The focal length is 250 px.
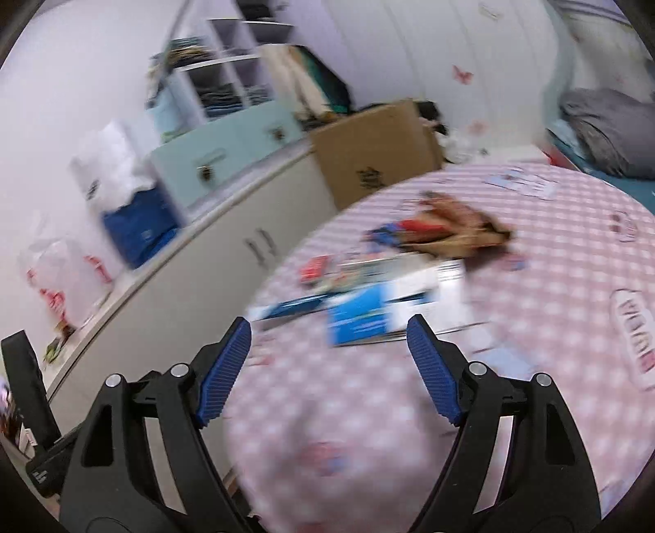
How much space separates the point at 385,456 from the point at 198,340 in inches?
27.13

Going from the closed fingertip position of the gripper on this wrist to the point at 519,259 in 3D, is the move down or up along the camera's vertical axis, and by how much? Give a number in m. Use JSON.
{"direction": "up", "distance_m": 0.030}

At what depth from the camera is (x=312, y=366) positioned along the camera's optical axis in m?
0.20

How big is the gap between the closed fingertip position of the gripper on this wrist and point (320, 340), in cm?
10.9

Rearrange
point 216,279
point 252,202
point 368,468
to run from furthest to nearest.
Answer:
point 252,202 → point 216,279 → point 368,468

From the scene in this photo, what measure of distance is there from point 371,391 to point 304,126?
1.26 meters

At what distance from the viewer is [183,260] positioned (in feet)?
2.06

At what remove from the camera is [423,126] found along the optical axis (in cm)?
107.8

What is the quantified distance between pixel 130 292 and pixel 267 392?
1.777 feet

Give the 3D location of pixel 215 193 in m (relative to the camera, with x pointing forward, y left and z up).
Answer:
(0.821, 0.408, 0.213)

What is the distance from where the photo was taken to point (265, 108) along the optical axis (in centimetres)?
98.0

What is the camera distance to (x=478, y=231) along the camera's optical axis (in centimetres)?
19.9

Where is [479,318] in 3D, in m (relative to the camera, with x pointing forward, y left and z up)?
(0.172, -0.119, -0.052)

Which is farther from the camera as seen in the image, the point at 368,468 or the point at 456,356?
the point at 368,468

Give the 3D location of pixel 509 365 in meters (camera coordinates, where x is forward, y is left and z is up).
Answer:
(0.129, -0.124, -0.077)

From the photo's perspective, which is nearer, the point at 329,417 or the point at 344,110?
the point at 329,417

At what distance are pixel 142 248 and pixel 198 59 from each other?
31.69 inches

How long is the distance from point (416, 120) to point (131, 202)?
3.880ft

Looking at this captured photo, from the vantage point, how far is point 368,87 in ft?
4.45

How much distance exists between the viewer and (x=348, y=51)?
120.0 cm

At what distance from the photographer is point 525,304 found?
15.7cm

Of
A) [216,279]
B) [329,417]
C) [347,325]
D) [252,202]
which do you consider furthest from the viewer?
[252,202]

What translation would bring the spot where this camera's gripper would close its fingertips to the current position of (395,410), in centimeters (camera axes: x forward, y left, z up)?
(1.4, -4.4, -7.0)

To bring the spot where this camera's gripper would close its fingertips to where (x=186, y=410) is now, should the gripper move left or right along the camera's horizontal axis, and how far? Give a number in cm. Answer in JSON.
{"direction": "left", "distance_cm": 4.2}

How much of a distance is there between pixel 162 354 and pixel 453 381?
732mm

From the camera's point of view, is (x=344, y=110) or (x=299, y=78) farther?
(x=344, y=110)

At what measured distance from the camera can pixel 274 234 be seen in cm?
91.4
